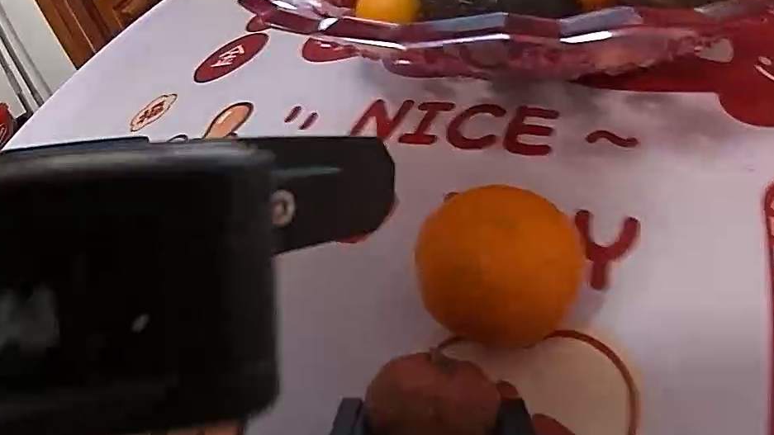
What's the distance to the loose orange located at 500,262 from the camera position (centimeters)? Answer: approximately 12.1 cm
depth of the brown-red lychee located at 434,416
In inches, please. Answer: approximately 4.4 in
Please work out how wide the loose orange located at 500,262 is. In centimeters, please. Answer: approximately 4.4 cm
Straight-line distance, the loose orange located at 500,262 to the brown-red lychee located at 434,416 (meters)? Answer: approximately 0.040 m
